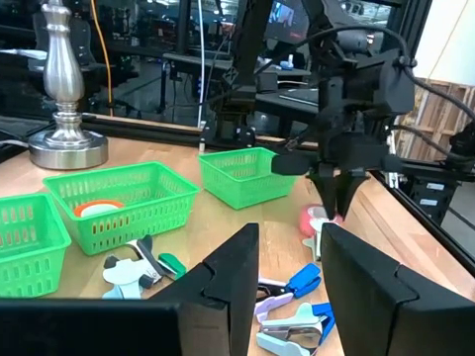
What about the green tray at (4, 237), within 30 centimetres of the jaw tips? No
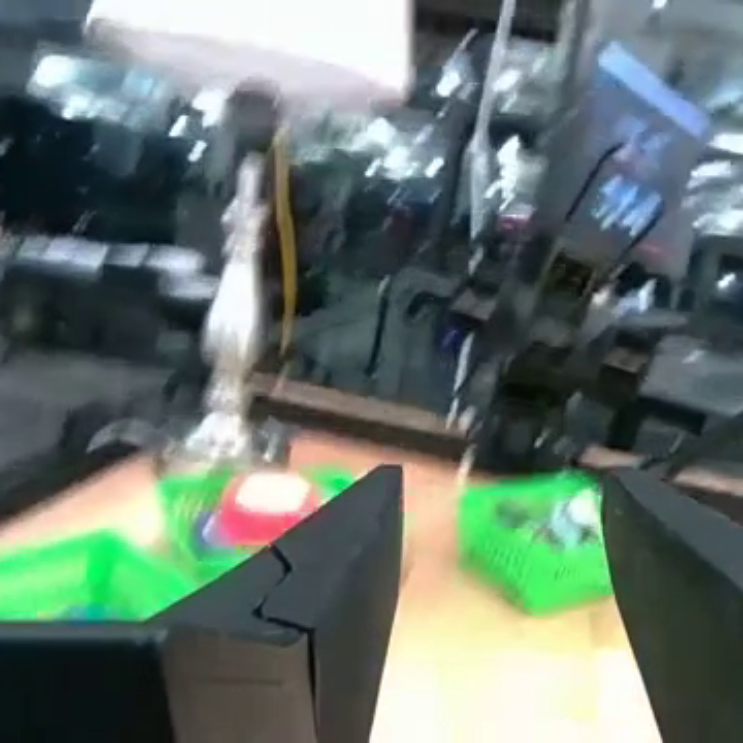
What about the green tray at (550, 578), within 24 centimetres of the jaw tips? No
